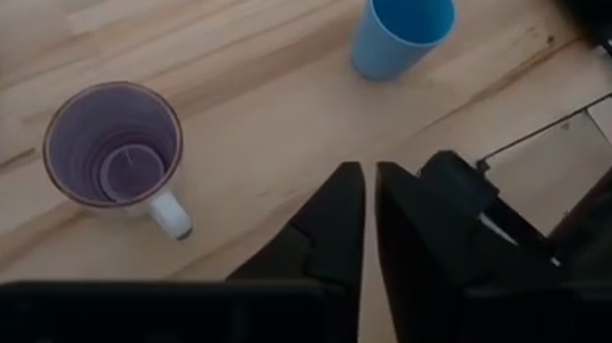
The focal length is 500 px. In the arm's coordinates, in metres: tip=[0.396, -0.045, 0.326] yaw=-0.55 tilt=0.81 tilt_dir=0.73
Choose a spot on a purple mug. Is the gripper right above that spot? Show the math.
Purple mug: pixel (115, 142)
Spot straight below the gripper: (223, 286)
Error right in the picture ≈ -0.095 m
Error up in the picture ≈ 0.101 m
Picture right, in the arm's axes = (cos(yaw), sin(yaw)) = (cos(-0.55), sin(-0.55)) = (0.853, -0.523)
Picture up, in the arm's axes = (-sin(yaw), cos(yaw)) = (0.523, 0.853)
Move = error right × picture right + error up × picture up = -0.095 × (0.853, -0.523) + 0.101 × (0.523, 0.853) = (-0.028, 0.136) m
Goal = tip + move = (0.396, -0.045) + (-0.028, 0.136) = (0.368, 0.091) m
Length of the move = √((-0.028)² + 0.136²) = 0.139 m
Lined up (within 0.02 m)? 0.139 ≥ 0.02, so no
